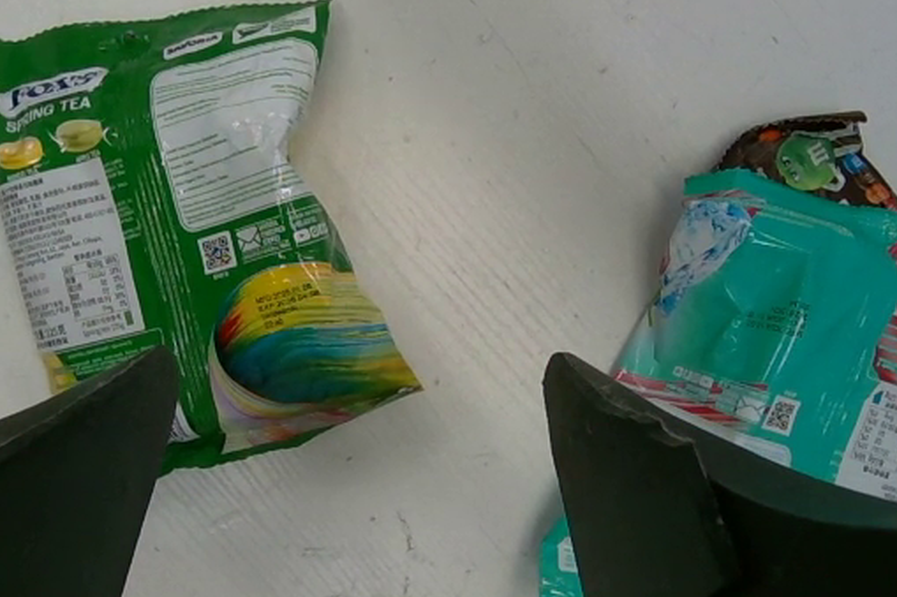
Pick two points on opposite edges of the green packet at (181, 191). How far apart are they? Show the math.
Physical size ~ 16.0 cm
Opposite edges: (142, 22), (244, 454)
Size in pixels = sqrt((244 - 142)**2 + (454 - 22)**2) = 444 px
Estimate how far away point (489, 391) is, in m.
0.26
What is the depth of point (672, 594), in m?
0.09
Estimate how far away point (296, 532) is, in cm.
25.7
